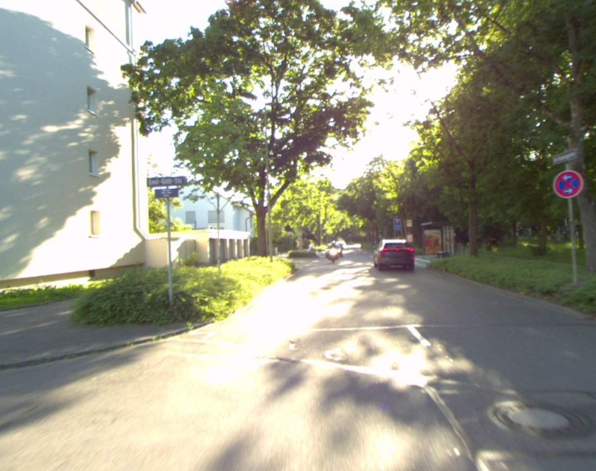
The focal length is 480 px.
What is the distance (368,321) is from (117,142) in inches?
730

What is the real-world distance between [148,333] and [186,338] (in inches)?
40.1

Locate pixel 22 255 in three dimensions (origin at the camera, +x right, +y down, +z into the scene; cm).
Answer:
(-921, 67, 1642)

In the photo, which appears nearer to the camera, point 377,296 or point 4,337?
point 4,337

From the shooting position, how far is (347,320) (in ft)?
33.6

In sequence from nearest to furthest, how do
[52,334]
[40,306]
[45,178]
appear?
[52,334] < [40,306] < [45,178]

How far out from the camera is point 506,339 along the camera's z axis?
7.79 m

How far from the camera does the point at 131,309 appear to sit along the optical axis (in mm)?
9757

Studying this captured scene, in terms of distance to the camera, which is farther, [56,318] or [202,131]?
[202,131]

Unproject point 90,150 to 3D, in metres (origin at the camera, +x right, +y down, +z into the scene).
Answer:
(-8.99, -3.68, 21.24)

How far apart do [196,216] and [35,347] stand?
51137 millimetres

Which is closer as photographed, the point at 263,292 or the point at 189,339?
the point at 189,339

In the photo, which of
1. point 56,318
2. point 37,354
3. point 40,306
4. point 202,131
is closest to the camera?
point 37,354

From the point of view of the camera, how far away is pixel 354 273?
24487mm

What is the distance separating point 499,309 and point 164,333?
7661 millimetres

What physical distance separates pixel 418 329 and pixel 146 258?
21327mm

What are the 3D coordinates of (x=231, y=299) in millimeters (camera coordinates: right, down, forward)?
(-1539, 1510, 11275)

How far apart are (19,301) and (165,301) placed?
672 cm

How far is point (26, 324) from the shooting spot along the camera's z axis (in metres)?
10.7

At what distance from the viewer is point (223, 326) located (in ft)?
32.9

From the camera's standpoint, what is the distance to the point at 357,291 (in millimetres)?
15928

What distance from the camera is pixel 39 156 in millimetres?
17597

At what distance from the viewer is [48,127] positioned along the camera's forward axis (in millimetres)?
18149
